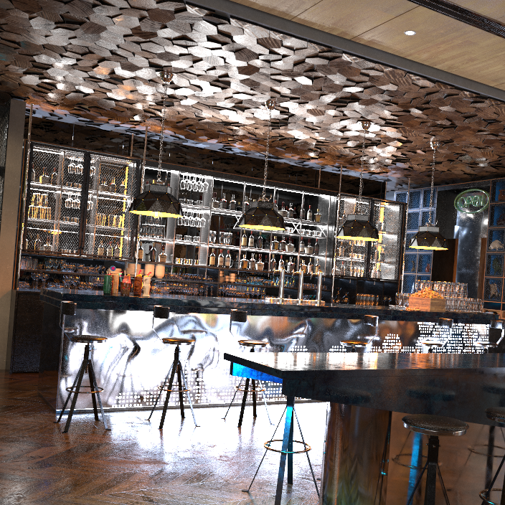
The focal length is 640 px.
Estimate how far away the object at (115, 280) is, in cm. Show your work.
Endpoints: (116, 267), (111, 295)
True size ≈ 30.7 cm
Size in the image = √((116 - 111)² + (295 - 267)²) = 28 px
Depth = focal length × true size / size in the image = 640 × 30.7 / 28 = 701.7 cm
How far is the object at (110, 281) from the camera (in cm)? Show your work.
Endpoints: (110, 267), (110, 295)
True size ≈ 28.5 cm
Size in the image = 295 - 267 = 28 px
Depth = focal length × true size / size in the image = 640 × 28.5 / 28 = 651.4 cm
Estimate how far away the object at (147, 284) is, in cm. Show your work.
Endpoints: (147, 275), (145, 297)
True size ≈ 23.5 cm
Size in the image = √((147 - 145)² + (297 - 275)²) = 22 px
Depth = focal length × true size / size in the image = 640 × 23.5 / 22 = 683.6 cm
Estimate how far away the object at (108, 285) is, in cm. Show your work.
Endpoints: (108, 272), (106, 295)
True size ≈ 23.5 cm
Size in the image = √((108 - 106)² + (295 - 272)²) = 23 px
Depth = focal length × true size / size in the image = 640 × 23.5 / 23 = 653.9 cm
